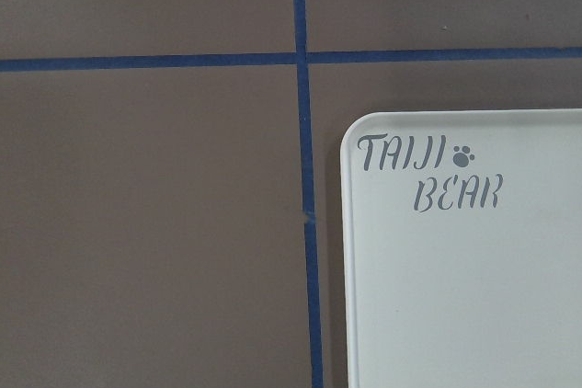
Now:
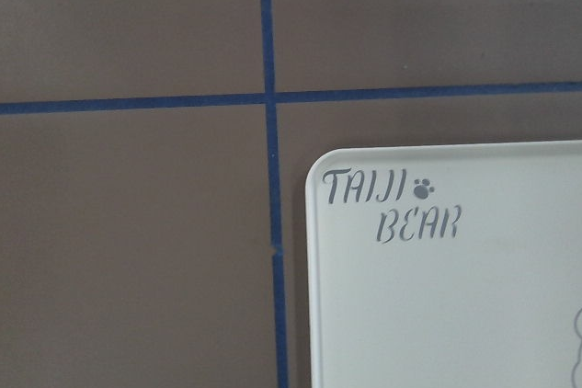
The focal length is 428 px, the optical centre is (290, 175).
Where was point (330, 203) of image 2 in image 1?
[365, 170]
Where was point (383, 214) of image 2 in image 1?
[421, 182]
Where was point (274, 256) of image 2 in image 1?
[306, 224]
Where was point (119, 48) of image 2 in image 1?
[143, 2]
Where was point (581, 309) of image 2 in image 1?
out of view
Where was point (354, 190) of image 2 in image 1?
[390, 157]
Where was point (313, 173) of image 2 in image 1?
[347, 138]
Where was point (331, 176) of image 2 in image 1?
[366, 141]
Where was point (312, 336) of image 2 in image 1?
[345, 309]
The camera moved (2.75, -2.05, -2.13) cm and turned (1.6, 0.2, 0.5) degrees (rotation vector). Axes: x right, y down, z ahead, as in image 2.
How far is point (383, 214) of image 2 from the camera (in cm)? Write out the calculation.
Match in image 1: (421, 182)
Lens distortion: small
With the camera's turn undone = (421, 182) rotated by (-1.6, -0.2, -0.5) degrees = (420, 193)
Shift in x = 420 - 383 = 37 px
Pixels from centre = 420 - 290 = 130 px
Depth = (focal length * move right - pixels from centre * move ahead) / shift = (428 * 2.75 - 130 * (-2.13)) / 37 = (1177 - (-276.9)) / 37 = 1453.9 / 37 = 39.3 cm
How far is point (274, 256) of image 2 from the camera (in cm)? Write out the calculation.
Match in image 1: (306, 224)
Lens distortion: small
With the camera's turn undone = (306, 224) rotated by (-1.6, -0.2, -0.5) degrees = (305, 236)
Shift in x = 305 - 274 = 31 px
Pixels from centre = 305 - 290 = 15 px
Depth = (focal length * move right - pixels from centre * move ahead) / shift = (428 * 2.75 - 15 * (-2.13)) / 31 = (1177 - (-31.95)) / 31 = 1208.95 / 31 = 39.0 cm
